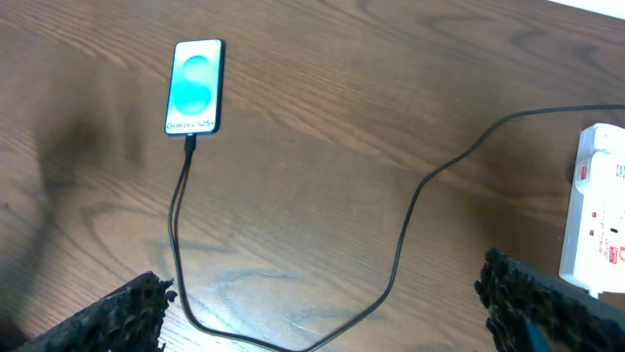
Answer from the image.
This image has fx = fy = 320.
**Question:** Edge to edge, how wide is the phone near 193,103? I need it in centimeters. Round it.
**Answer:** ~8cm

